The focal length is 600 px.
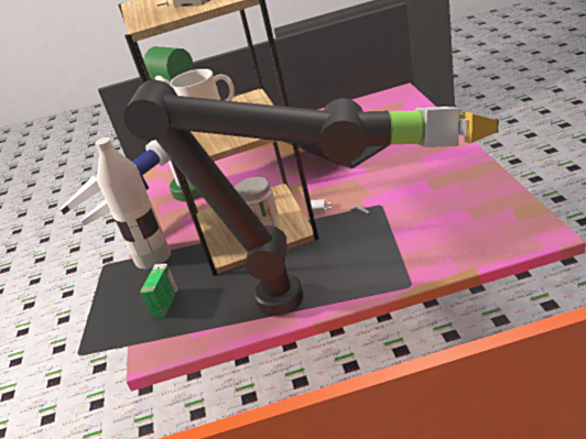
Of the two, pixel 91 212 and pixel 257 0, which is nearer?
pixel 257 0

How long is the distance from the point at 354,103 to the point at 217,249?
554mm

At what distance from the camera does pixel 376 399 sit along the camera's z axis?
2.551 ft

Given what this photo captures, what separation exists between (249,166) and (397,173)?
1.389 feet

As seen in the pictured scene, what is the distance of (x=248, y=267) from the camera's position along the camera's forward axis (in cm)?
110.8

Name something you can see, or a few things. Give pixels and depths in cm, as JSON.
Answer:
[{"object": "box", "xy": [159, 291], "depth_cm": 121.7}, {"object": "bottle", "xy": [131, 207], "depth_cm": 129.4}]

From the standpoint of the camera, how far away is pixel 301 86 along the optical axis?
1.85 metres

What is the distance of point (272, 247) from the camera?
1.09 meters

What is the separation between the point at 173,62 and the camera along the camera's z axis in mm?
1443

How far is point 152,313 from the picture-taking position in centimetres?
123.1

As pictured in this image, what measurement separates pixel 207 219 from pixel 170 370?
459 mm

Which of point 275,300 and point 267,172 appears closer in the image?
point 275,300

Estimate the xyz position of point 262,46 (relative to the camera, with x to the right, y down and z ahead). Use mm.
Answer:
(-89, -501, 1760)

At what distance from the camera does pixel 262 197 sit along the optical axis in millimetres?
1321

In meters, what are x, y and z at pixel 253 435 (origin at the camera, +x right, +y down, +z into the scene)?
(-0.050, 0.275, 0.764)

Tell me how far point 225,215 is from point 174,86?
0.37 metres

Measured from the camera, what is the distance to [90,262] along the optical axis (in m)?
2.83
